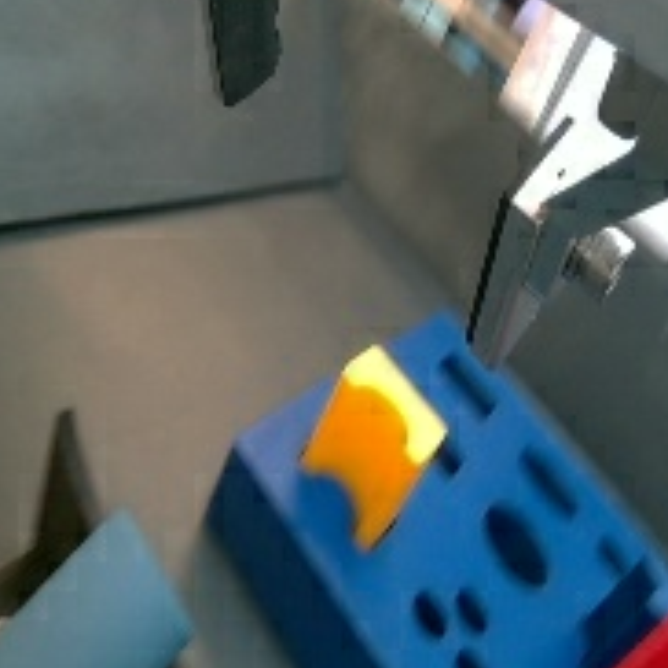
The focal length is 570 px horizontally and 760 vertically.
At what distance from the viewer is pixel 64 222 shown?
388mm

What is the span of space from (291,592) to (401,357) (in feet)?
0.502

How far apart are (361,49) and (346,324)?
26.1cm

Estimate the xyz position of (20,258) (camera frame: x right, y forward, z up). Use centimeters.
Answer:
(-19.5, 35.1, 3.5)

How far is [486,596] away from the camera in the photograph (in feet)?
0.979

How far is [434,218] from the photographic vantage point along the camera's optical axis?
1.913ft

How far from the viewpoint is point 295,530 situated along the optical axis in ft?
0.879

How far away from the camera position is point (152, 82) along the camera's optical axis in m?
0.439

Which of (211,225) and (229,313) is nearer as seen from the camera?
(229,313)

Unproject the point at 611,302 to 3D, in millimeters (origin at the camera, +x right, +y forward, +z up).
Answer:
(243, 501, 21)

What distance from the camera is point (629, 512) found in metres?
0.502

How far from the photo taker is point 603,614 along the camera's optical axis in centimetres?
30.6

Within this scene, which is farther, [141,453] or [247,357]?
[247,357]

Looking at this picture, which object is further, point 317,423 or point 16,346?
point 16,346

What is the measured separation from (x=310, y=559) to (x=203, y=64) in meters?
0.345

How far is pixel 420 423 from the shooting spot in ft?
0.878

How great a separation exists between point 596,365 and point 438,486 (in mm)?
253

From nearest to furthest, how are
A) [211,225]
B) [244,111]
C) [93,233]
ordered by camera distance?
[93,233], [211,225], [244,111]

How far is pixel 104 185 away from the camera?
1.331 ft

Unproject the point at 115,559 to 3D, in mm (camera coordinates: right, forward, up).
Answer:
(-69, 183, -53)

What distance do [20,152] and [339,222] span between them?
0.965 feet

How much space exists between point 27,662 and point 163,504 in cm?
13.0

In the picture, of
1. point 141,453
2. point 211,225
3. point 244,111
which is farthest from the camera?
point 244,111
